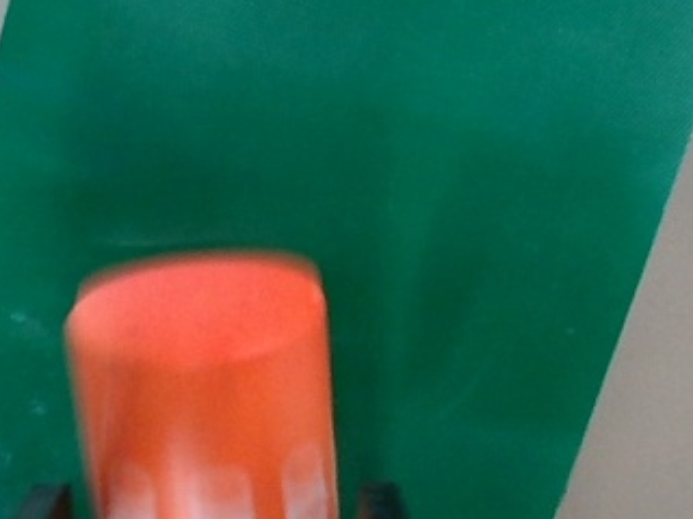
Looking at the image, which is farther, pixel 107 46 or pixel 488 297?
pixel 488 297

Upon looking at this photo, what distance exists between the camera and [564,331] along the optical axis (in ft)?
0.627

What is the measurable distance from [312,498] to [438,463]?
0.194ft

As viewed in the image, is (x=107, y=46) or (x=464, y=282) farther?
(x=464, y=282)

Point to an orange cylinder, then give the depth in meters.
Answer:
(202, 440), 0.128 meters

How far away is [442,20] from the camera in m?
0.174

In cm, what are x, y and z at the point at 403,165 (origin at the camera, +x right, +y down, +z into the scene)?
(1.2, -2.0, 17.9)

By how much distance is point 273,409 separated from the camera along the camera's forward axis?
0.133 metres

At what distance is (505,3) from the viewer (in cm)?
17.5

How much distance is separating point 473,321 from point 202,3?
0.089 meters

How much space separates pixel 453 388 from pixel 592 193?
52 mm

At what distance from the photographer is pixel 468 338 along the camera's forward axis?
0.189m

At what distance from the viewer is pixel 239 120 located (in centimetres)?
17.2

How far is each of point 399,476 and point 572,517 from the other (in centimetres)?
11.5

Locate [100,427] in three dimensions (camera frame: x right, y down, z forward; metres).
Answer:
(-0.038, 0.026, 0.130)

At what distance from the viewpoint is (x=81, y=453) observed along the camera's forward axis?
18.2 centimetres

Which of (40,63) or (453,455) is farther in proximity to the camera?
(453,455)

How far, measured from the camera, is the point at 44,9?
162mm
